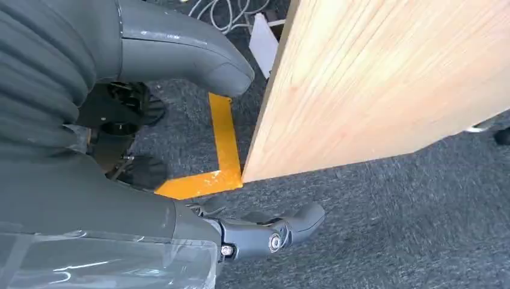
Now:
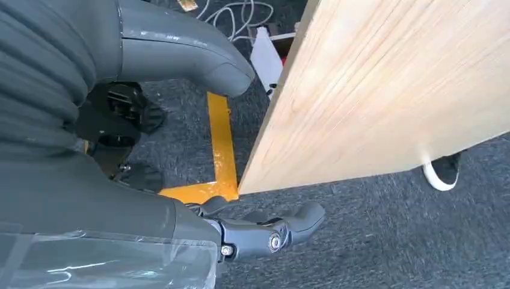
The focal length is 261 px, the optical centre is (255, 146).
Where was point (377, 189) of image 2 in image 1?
[381, 172]
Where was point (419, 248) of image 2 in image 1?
[425, 229]
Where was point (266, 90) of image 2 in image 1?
[266, 77]
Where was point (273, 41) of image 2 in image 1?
[272, 27]
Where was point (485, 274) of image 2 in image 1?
[492, 253]
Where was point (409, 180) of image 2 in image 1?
[413, 163]
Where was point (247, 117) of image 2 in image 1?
[248, 105]
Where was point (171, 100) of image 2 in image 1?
[171, 91]
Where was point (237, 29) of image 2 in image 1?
[234, 17]
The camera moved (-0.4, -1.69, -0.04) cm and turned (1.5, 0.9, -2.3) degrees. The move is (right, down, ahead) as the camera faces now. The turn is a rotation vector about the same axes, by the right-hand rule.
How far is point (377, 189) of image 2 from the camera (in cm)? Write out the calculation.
Same point in image 1: (381, 172)
Lens distortion: small
Corrected for the turn = (381, 172) rotated by (-1.5, -0.9, 2.3) degrees = (375, 184)
Disparity in y = 184 - 189 = -5 px, too small to triangulate
Estimated depth: about 86.8 cm
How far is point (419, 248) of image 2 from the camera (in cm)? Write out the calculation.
Same point in image 1: (425, 229)
Lens distortion: small
Corrected for the turn = (425, 229) rotated by (-1.5, -0.9, 2.3) degrees = (417, 242)
Disparity in y = 242 - 248 = -6 px, too small to triangulate
Estimated depth: about 81.7 cm
